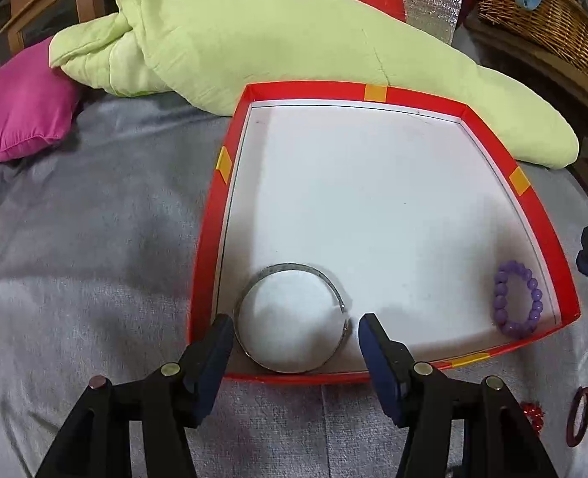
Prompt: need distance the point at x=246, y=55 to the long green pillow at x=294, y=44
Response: 0.050 m

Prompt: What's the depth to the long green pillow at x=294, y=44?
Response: 0.211 m

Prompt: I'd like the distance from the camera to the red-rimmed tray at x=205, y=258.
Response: 0.137 m

